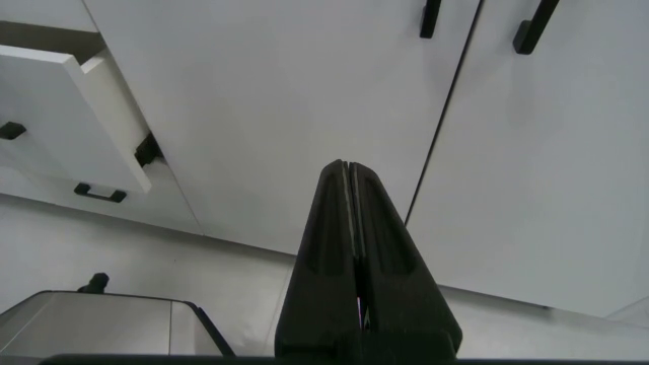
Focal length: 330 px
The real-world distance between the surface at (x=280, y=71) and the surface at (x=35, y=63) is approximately 290 millimeters.
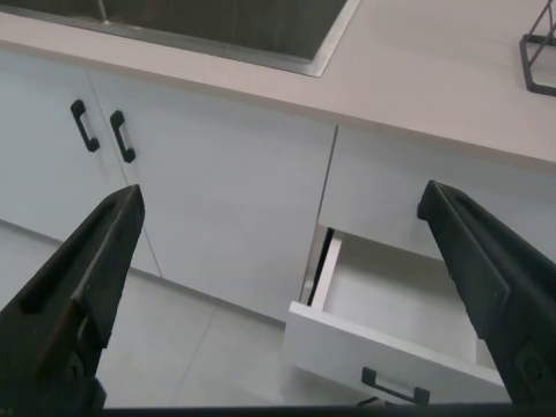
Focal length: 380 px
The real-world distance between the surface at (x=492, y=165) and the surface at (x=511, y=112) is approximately 83 millimeters.
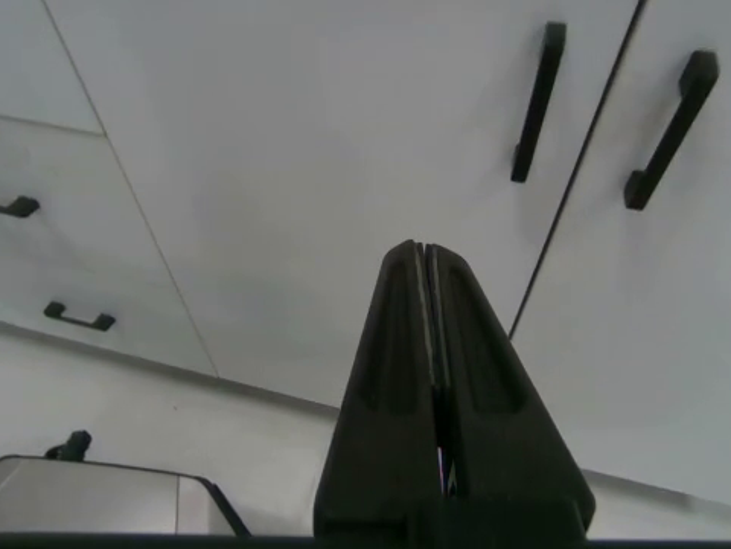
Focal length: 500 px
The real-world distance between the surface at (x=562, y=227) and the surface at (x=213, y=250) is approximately 348 millimeters.
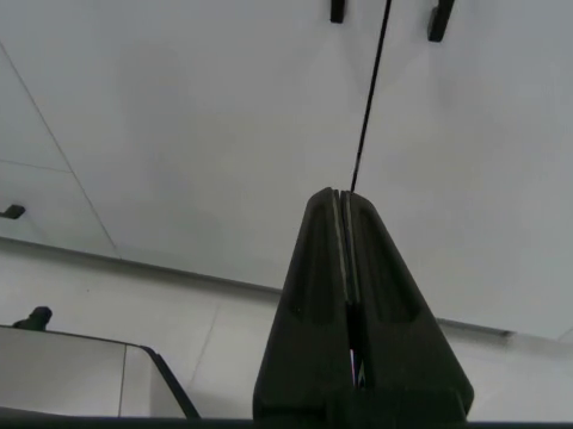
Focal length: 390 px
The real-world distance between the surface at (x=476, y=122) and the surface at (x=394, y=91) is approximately 92 millimeters.
